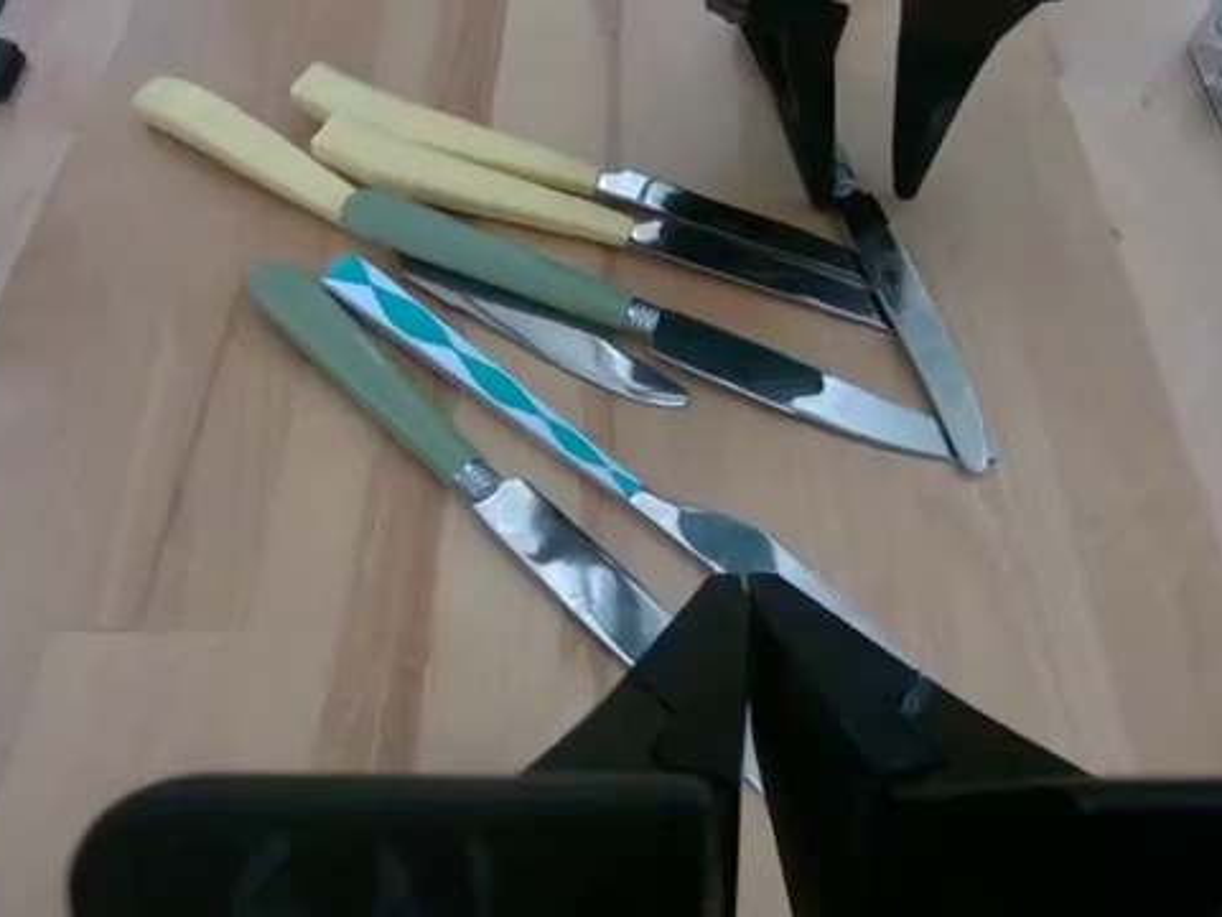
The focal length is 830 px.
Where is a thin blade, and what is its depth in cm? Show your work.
Position in the image: (754, 370)
Opposite edges: (656, 329), (949, 453)
Size in the image = √((949 - 656)² + (453 - 329)²) = 318 px
True size ≈ 9.8 cm
Distance from the camera = focal length · true size / size in the image = 830 · 9.8 / 318 = 25.6 cm
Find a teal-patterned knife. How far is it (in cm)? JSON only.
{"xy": [726, 543], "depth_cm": 23.2}
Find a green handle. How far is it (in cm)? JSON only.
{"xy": [291, 296], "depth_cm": 24.6}
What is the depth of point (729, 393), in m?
0.257
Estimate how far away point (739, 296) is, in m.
0.276
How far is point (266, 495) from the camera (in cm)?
22.6
